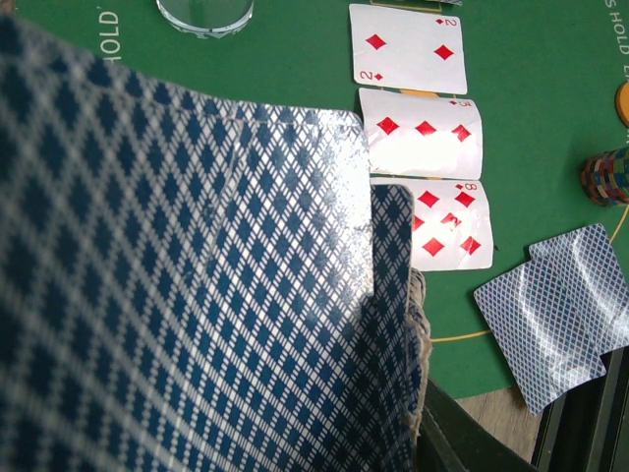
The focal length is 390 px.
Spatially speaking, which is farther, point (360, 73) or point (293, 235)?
point (360, 73)

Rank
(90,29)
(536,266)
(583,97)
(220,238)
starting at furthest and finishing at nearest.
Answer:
(583,97)
(536,266)
(90,29)
(220,238)

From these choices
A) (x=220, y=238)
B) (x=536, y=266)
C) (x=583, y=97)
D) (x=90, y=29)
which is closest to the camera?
(x=220, y=238)

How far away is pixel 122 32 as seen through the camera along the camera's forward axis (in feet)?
0.74

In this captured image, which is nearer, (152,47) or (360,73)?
(152,47)

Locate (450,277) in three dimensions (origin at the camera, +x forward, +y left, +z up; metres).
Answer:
(0.245, -0.084, -0.025)

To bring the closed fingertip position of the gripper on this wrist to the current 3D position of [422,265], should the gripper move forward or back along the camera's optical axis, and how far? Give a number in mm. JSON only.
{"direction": "forward", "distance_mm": 145}

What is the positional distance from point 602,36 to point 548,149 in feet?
0.40

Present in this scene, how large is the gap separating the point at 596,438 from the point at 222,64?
33.9 cm

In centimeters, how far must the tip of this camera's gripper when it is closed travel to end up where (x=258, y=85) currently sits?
19.9

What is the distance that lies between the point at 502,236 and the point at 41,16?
1.025 ft

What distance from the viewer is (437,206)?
0.25 meters

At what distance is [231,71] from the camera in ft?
0.78

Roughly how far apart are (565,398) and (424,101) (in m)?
0.22

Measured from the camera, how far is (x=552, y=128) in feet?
0.93

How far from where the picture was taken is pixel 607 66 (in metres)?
0.31

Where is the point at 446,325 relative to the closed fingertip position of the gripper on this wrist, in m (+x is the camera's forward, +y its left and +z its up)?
(0.144, -0.079, -0.019)

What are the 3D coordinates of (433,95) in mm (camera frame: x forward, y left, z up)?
(266, -80, 99)

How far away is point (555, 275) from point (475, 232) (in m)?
0.06

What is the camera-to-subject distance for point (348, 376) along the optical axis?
0.215 feet

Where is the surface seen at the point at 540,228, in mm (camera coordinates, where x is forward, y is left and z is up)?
(266, -154, 7)

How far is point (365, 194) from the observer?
0.06 metres

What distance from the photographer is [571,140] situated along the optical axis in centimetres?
28.6

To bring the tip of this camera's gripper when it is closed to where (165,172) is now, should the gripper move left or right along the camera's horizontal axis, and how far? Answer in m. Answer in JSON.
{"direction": "left", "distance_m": 0.019}

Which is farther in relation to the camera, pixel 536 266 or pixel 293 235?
pixel 536 266

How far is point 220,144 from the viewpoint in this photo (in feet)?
0.17
